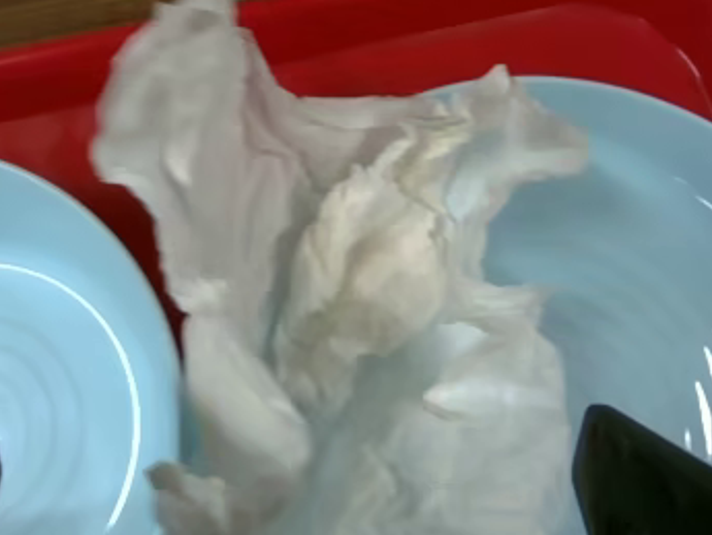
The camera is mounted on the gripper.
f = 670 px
Query: If the robot moves its gripper to the left, does the gripper head toward the red tray at column 591, row 11? Answer in JSON.
Result: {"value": false}
Query: To get to the red tray at column 591, row 11, which way along the depth axis does the white tissue at column 306, row 279 move, closer to the camera or farther from it? Answer in JSON.
Result: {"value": "farther"}
Query: To get to the white tissue at column 306, row 279, must the red tray at column 591, row 11 move right or left in the picture? Answer in JSON.
Result: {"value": "left"}
Query: Ignoring left and right, is the red tray at column 591, row 11 up or down from the white tissue at column 306, row 279 in the picture? Answer in JSON.
Result: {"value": "up"}
